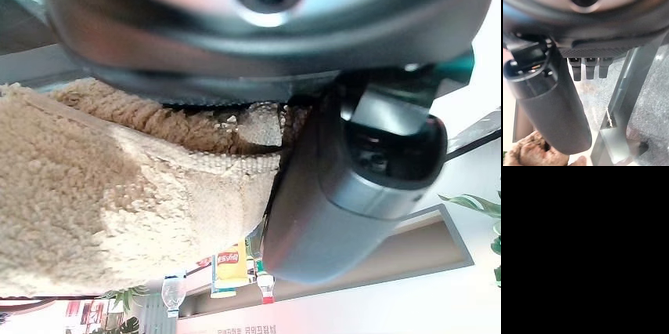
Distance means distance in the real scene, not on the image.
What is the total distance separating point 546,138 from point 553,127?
14mm

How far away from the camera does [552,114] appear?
71 millimetres

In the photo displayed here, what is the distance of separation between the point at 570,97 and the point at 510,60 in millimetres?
45

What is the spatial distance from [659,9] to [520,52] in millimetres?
69

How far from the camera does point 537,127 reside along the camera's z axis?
7.6 cm

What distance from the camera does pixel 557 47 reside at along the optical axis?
6.4 centimetres

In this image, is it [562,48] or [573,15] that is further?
[562,48]

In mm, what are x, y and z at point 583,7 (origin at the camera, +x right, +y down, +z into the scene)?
(-1, -33, 47)

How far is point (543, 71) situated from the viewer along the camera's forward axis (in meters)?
0.06

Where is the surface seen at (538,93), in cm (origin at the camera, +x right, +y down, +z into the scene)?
(-2.9, 0.6, 6.2)

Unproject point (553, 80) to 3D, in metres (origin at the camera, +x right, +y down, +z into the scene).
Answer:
(-0.020, -0.001, 0.062)

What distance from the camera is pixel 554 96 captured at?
0.215ft

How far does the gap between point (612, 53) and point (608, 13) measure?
31 mm

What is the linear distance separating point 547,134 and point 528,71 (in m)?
0.05

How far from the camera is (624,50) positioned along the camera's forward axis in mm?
72

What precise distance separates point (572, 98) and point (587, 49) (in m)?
0.04

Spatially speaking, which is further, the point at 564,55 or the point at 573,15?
the point at 564,55

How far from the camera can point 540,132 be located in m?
0.08

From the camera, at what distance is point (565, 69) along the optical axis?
0.07m

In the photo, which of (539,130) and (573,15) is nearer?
(573,15)

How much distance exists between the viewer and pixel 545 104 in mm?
67
